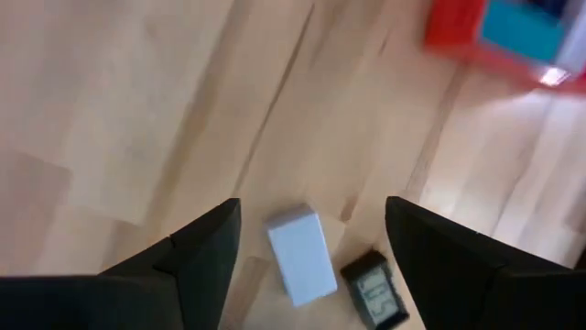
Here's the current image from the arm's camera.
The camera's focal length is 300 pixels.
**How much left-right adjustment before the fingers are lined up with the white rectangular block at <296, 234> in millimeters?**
Roughly 7 millimetres to the left for the white rectangular block at <296, 234>.

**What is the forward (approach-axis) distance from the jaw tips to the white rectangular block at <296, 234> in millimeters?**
Looks like 68 millimetres.

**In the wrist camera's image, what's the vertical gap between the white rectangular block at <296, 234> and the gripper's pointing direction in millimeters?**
You need 55 millimetres down.

